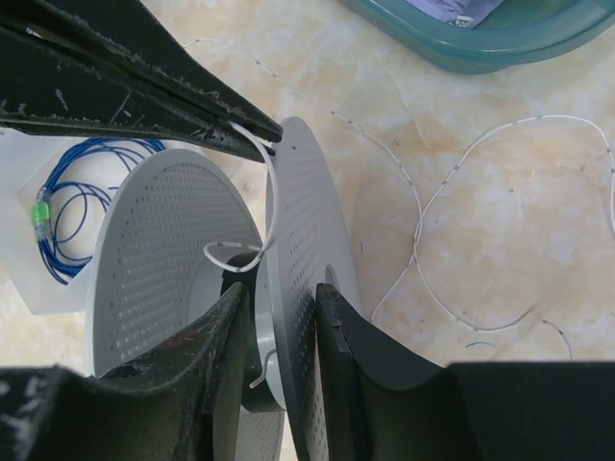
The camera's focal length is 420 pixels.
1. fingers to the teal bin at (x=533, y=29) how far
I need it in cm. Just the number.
19.8
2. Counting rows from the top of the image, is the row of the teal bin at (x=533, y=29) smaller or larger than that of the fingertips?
smaller
